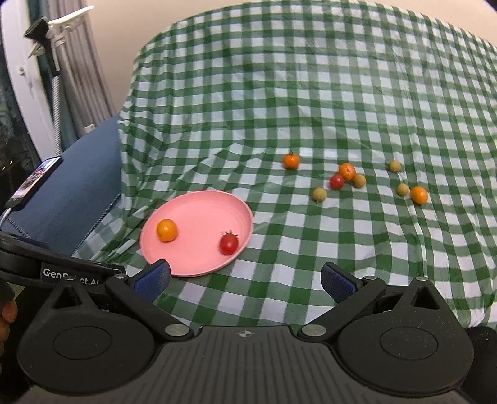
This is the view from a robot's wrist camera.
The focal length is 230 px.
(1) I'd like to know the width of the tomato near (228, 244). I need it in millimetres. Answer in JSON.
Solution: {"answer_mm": 30}
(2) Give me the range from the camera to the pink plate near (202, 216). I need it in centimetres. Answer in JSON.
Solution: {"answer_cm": 43.1}
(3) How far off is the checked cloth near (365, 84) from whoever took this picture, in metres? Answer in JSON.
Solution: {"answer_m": 0.515}
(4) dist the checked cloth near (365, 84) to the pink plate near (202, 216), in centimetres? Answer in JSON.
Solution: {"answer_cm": 54.8}
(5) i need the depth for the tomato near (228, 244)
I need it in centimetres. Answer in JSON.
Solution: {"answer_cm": 35.2}
